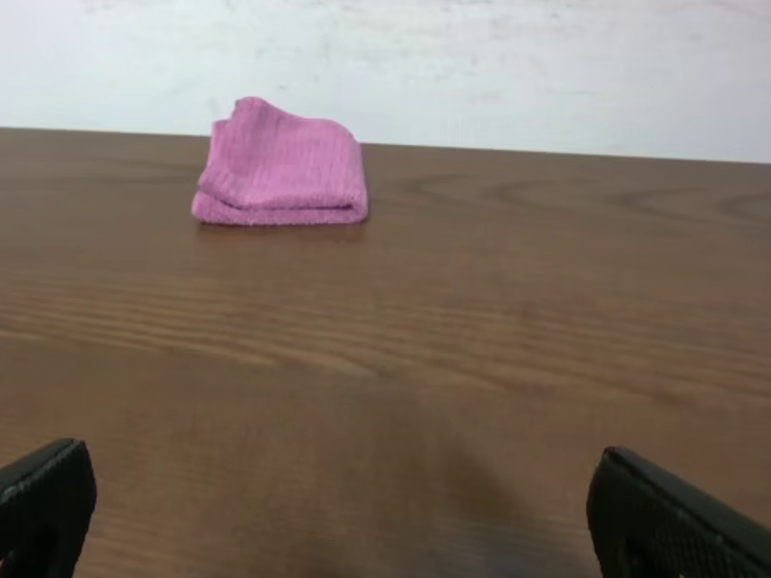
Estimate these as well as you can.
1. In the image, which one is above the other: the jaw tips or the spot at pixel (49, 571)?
the jaw tips
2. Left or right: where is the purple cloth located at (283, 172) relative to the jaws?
left
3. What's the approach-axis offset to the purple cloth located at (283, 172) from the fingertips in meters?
about 0.407m
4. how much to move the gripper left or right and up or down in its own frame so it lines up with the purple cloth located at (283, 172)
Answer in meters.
0.048m left; 0.056m down
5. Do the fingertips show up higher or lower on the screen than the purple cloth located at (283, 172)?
lower
